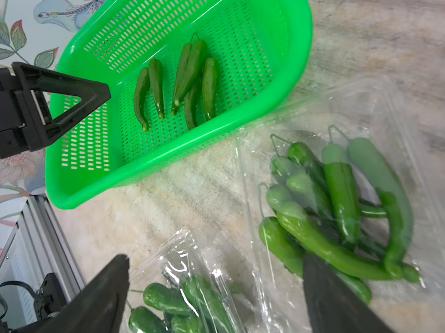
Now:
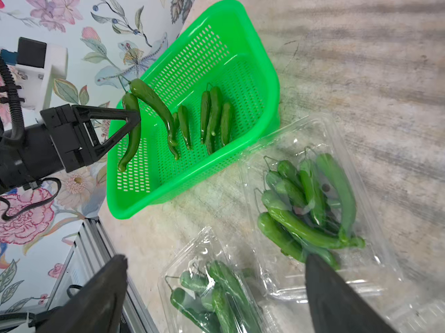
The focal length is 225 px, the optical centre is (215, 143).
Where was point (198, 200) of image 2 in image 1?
[172, 185]
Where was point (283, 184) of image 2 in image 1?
[300, 178]
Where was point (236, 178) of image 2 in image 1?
[224, 160]
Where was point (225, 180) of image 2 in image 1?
[210, 162]
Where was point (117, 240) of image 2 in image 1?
[68, 226]
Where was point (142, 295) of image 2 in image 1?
hidden
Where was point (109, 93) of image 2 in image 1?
[57, 37]
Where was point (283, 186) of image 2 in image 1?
[300, 181]
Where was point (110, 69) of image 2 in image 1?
[57, 2]
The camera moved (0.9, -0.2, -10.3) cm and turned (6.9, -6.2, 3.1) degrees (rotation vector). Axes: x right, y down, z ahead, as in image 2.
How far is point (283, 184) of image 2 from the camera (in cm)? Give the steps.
Match in image 1: (300, 178)
Lens distortion: small
With the camera's turn undone = (300, 178) rotated by (-6.9, 6.2, -3.1) degrees = (335, 203)
Disparity in x = 335 - 283 = 52 px
Pixels from centre = 335 - 215 = 120 px
Depth = (focal length * move right - pixels from centre * move ahead) / disparity = (225 * 0.9 - 120 * (-10.3)) / 52 = (202.5 - (-1236)) / 52 = 1438.5 / 52 = 27.7 cm
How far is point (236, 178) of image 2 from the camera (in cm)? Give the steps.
Match in image 1: (224, 160)
Lens distortion: small
With the camera's turn undone = (224, 160) rotated by (-6.9, 6.2, -3.1) degrees = (251, 187)
Disparity in x = 251 - 236 = 15 px
Pixels from centre = 251 - 215 = 36 px
Depth = (focal length * move right - pixels from centre * move ahead) / disparity = (225 * 0.9 - 36 * (-10.3)) / 15 = (202.5 - (-370.8)) / 15 = 573.3 / 15 = 38.2 cm
